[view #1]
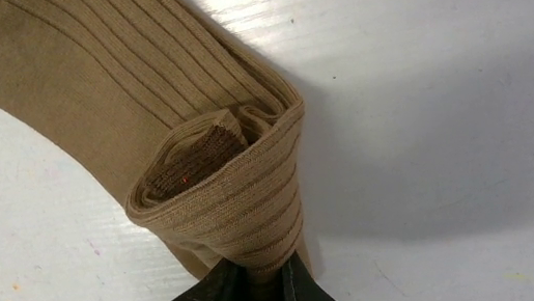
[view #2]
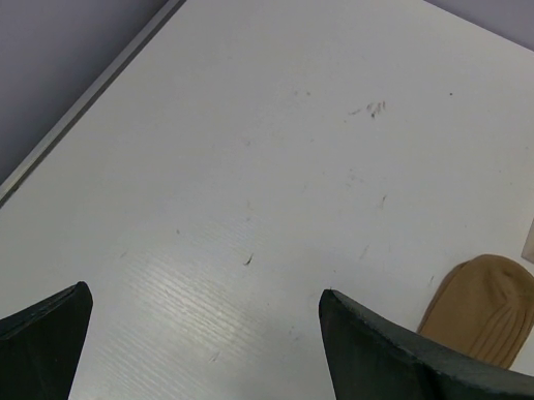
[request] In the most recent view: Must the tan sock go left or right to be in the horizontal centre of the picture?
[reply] left
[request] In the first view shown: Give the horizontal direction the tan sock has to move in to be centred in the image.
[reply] right
